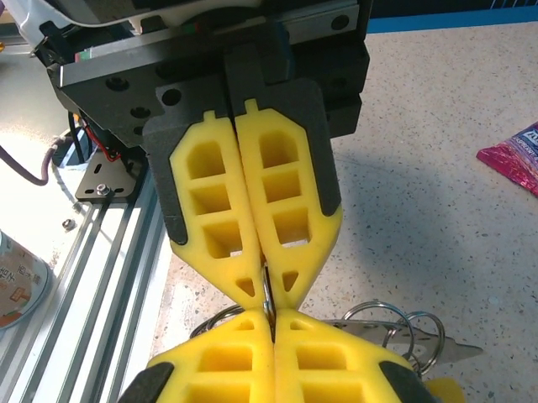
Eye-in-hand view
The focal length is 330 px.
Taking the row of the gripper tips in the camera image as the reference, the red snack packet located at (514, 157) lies above it.
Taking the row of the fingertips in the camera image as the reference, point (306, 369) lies below it.
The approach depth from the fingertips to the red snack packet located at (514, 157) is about 9.8 inches.
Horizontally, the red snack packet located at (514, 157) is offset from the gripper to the right.
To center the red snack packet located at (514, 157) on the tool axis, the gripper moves 9.6 inches to the right and 1.2 inches down.
